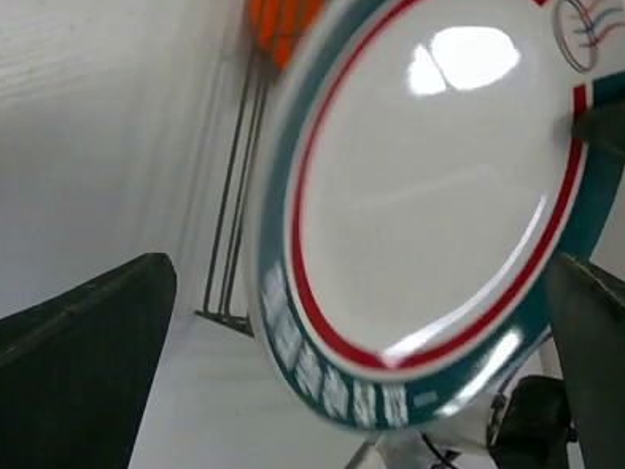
Operator: Check which of point 188,442 and the plate at 430,142 is farther from the camera.
Robot: That's point 188,442.
Operator: Identify the one closer to the camera: point 21,428 or point 482,277.
Robot: Should be point 21,428.
Operator: Where along the depth axis is point 430,78, counting from the camera?
Robot: It's 8.3 inches away.
Operator: Please report the distance between the lens and point 199,121.
Robot: 17.0 inches from the camera.
Operator: Given point 605,290 and point 267,223, return the one farther from the camera.
Robot: Point 267,223 lies farther out.
Operator: Using depth, how far is the plate at 430,142 from point 430,78?
Robot: It's about 0.9 inches.
Operator: How much is the distance from point 482,277 to point 188,442?
Robot: My estimate is 10.3 inches.
